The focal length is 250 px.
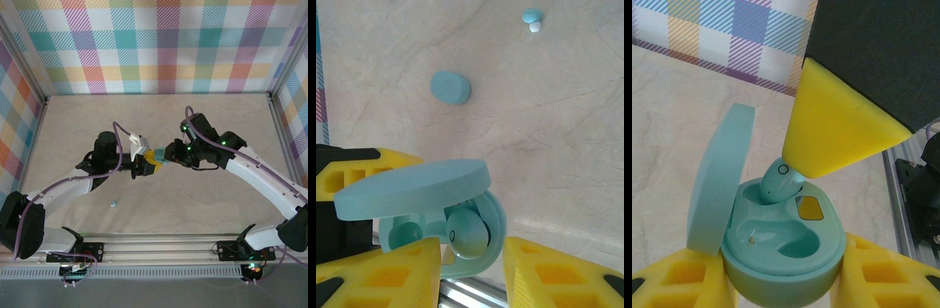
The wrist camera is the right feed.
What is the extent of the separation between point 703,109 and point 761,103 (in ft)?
0.44

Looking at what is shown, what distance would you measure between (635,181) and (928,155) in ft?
1.40

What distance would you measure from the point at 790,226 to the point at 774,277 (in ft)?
0.07

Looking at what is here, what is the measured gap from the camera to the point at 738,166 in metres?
0.06

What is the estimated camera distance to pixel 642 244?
27.8cm

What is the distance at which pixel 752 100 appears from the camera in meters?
0.58

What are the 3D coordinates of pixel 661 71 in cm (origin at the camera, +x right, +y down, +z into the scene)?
(-28.8, -19.0, 57.3)

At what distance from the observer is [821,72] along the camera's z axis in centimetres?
6.3

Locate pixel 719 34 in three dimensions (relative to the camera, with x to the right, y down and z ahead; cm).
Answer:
(-17.6, -31.7, 66.1)

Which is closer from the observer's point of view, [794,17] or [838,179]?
[838,179]

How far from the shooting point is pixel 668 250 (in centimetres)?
28.1

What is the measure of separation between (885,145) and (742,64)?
2.272 feet

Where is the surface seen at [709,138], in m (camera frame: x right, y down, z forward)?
(-0.135, -0.028, 0.442)

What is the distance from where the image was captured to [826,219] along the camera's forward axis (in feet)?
0.27

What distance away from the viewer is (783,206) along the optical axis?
0.09m

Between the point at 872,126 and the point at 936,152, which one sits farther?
the point at 936,152

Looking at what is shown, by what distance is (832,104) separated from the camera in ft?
0.21

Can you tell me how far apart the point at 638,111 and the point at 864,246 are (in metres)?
0.48

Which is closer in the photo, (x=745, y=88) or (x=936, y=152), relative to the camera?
(x=936, y=152)

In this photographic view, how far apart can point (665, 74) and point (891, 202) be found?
21.45 inches

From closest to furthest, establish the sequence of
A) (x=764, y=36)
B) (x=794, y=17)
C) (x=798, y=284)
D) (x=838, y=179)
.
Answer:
(x=798, y=284) < (x=838, y=179) < (x=794, y=17) < (x=764, y=36)

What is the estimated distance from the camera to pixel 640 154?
375 mm

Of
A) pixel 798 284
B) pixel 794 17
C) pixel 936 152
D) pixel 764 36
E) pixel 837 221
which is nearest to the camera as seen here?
pixel 798 284
